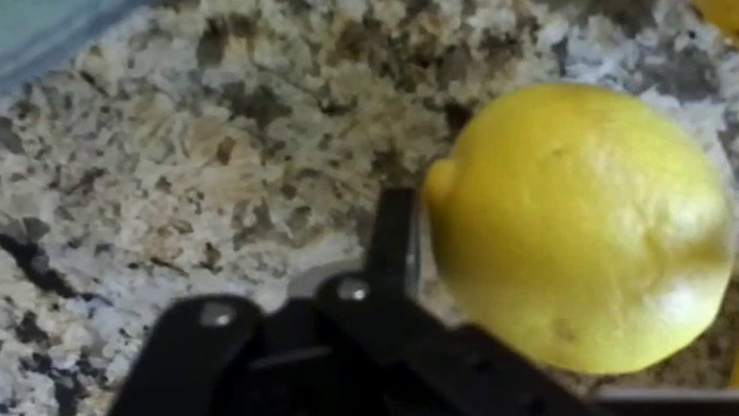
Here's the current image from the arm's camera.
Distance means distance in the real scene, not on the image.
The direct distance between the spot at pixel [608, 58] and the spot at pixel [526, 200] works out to six centimetres.
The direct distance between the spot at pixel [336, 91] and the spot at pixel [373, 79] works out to one centimetre.
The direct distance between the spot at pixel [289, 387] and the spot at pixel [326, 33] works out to ten centimetres.
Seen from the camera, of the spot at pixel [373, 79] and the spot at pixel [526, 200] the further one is the spot at pixel [373, 79].
